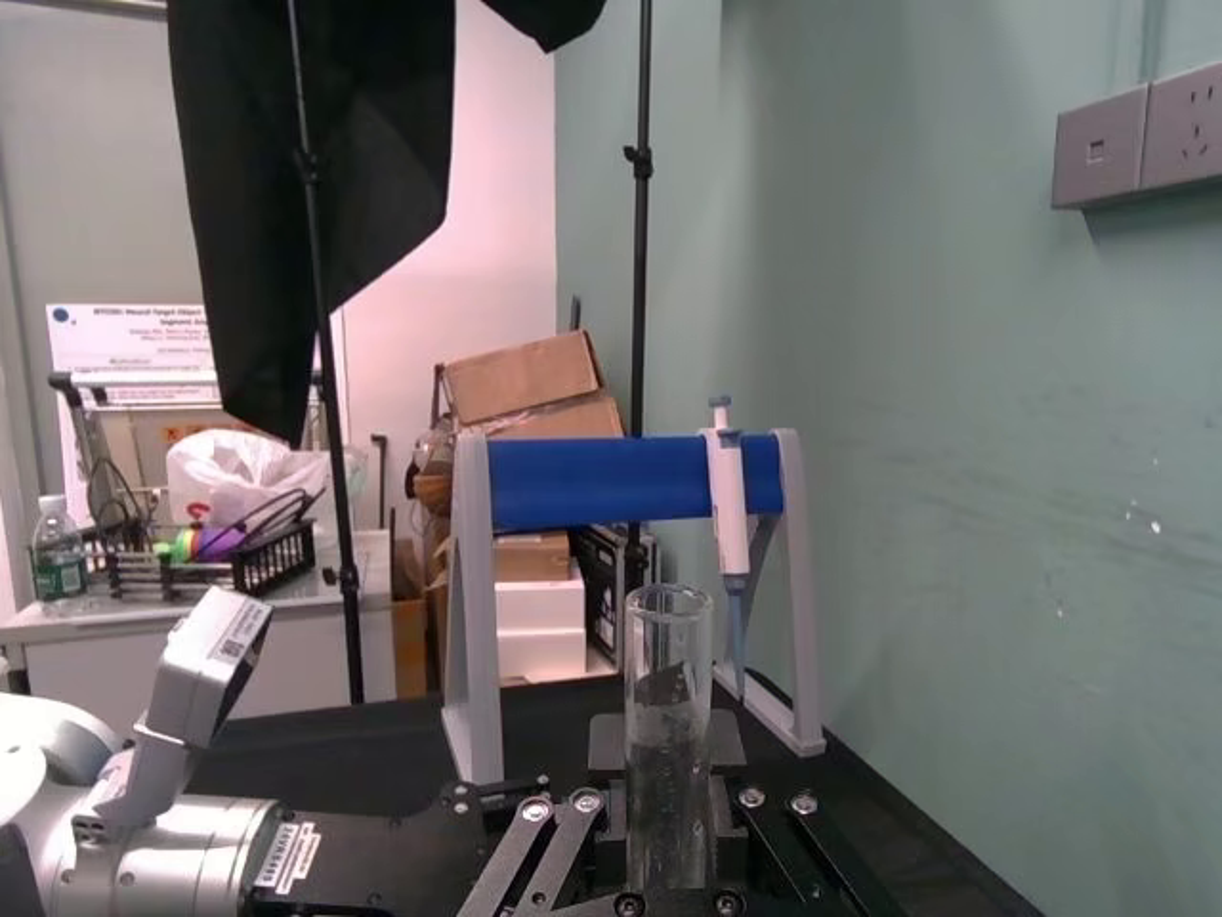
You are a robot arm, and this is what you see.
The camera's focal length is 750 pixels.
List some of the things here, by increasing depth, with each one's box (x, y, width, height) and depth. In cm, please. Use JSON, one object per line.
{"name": "gray wall socket", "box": [1140, 65, 82, 124], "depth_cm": 59.8}
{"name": "blue and gray pipette stand", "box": [443, 399, 382, 384], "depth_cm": 65.4}
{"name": "gray wall socket", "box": [1052, 86, 97, 122], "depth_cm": 66.8}
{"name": "plastic water bottle", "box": [32, 495, 56, 120], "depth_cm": 115.9}
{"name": "black basket", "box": [82, 520, 235, 82], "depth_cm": 119.4}
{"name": "white plastic bag", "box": [166, 428, 197, 118], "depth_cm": 131.7}
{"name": "white box", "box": [495, 564, 89, 68], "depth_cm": 176.7}
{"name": "white box", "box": [498, 627, 88, 57], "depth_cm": 176.8}
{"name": "cardboard box", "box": [495, 531, 76, 52], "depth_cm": 180.7}
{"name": "cardboard box", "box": [477, 392, 147, 47], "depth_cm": 182.0}
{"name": "cardboard box", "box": [443, 331, 158, 95], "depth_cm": 183.9}
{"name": "cardboard box", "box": [391, 598, 37, 101], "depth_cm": 214.4}
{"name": "white poster", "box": [46, 304, 302, 218], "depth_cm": 250.5}

